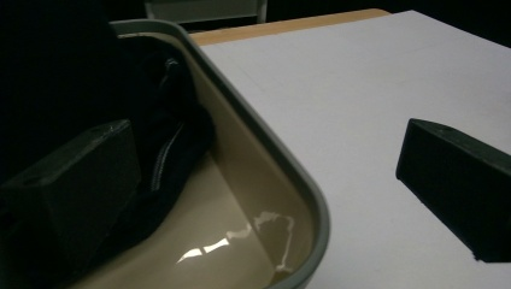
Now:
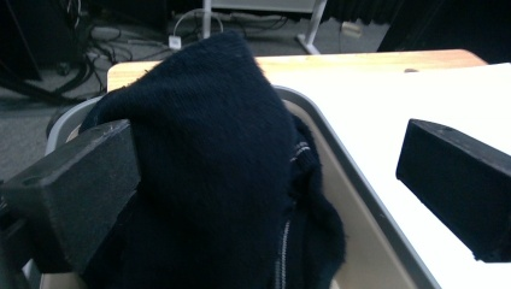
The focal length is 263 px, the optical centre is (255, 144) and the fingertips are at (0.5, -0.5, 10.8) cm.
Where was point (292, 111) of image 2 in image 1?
[166, 42]
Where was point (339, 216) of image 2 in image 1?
[208, 113]
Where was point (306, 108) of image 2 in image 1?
[177, 35]
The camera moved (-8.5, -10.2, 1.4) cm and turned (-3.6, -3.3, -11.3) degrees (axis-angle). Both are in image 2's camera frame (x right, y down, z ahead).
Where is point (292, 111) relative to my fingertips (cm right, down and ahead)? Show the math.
Match in image 1: (166, 42)
Lens distortion: small
Corrected for the turn = (166, 42) rotated by (3.6, 3.3, 11.3) degrees = (204, 10)
Shift in y = 10 - 111 = -101 px
Pixels from centre = 10 - 144 = -134 px
Depth = (focal length * move down - pixels from centre * move ahead) / shift = (263 * (-10.2) - (-134) * 1.4) / (-101) = (-2682.6 - (-187.6)) / (-101) = -2495 / (-101) = 24.7 cm
Right of the camera = (x - centre x) * depth / focal length = (292 - 255) * 24.7 / 263 = 3.5 cm
Down from the camera = (y - centre y) * depth / focal length = (111 - 144) * 24.7 / 263 = -3.1 cm
Offset = (right, down, depth) - fingertips = (3.5, -3.1, 24.7) - (0.5, -0.5, 10.8) = (3.0, -2.6, 13.9) cm
Between the fingers? no
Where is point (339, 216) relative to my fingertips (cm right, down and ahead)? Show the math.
Match in image 1: (208, 113)
Lens distortion: small
Corrected for the turn = (208, 113) rotated by (3.6, 3.3, 11.3) degrees = (232, 89)
Shift in y = 89 - 216 = -127 px
Pixels from centre = 89 - 144 = -55 px
Depth = (focal length * move down - pixels from centre * move ahead) / shift = (263 * (-10.2) - (-55) * 1.4) / (-127) = (-2682.6 - (-77)) / (-127) = -2605.6 / (-127) = 20.5 cm
Right of the camera = (x - centre x) * depth / focal length = (339 - 255) * 20.5 / 263 = 6.5 cm
Down from the camera = (y - centre y) * depth / focal length = (216 - 144) * 20.5 / 263 = 5.6 cm
Offset = (right, down, depth) - fingertips = (6.5, 5.6, 20.5) - (0.5, -0.5, 10.8) = (6.0, 6.1, 9.7) cm
Between the fingers? no
